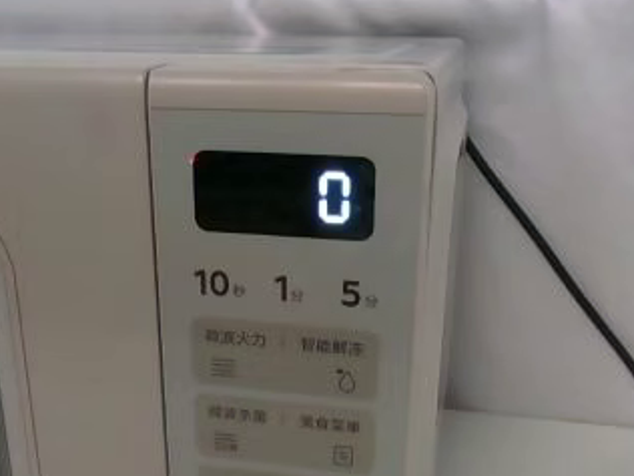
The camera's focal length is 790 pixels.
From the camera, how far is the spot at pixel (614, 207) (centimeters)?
around 50.0 centimeters
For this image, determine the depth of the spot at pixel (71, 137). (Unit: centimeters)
around 23.3 centimeters
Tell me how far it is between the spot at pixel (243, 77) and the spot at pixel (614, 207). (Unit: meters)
around 0.346 meters
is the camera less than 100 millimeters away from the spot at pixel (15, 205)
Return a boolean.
false
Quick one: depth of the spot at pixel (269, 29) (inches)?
around 20.2 inches
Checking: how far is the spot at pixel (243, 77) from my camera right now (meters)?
around 0.223 meters
